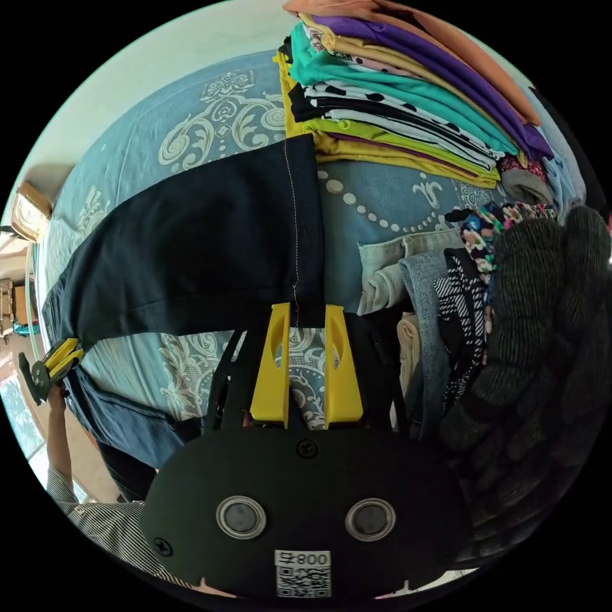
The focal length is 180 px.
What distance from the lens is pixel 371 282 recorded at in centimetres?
14.4

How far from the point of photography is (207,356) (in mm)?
209

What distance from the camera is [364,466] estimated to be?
39 mm

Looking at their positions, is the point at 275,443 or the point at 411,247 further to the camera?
the point at 411,247

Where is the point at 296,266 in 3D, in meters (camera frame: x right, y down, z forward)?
(-0.012, -0.047, 0.183)

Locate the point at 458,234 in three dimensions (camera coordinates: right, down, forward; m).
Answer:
(0.196, -0.100, 0.169)

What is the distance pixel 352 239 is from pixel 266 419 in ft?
0.61

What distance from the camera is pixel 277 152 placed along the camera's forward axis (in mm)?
158

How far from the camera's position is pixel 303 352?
20.6cm

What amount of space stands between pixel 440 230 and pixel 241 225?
24.6cm

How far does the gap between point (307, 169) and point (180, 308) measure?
8.57 inches

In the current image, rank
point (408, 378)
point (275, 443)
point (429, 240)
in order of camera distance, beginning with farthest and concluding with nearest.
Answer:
point (429, 240) > point (408, 378) > point (275, 443)

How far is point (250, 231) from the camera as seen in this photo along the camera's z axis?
17.6cm

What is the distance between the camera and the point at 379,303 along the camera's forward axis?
14.2cm

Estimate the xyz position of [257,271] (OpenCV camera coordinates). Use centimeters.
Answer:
(-5.3, -4.3, 18.3)

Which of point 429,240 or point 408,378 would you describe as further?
point 429,240

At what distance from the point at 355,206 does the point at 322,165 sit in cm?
6.6

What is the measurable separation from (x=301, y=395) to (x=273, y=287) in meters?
0.14

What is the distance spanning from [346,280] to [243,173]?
175mm

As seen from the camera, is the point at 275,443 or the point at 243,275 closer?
the point at 275,443

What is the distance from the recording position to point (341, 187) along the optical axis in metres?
0.18

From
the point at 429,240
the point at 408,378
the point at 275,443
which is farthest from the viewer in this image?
the point at 429,240

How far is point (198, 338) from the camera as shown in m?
0.20
